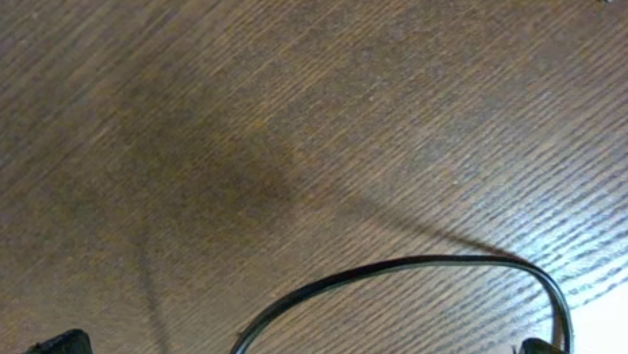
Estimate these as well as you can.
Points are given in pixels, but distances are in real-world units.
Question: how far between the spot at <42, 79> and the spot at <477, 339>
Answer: ~19.0 cm

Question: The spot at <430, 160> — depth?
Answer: Depth: 16.2 cm.

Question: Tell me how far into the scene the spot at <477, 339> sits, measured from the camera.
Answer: Close to 16.8 cm.

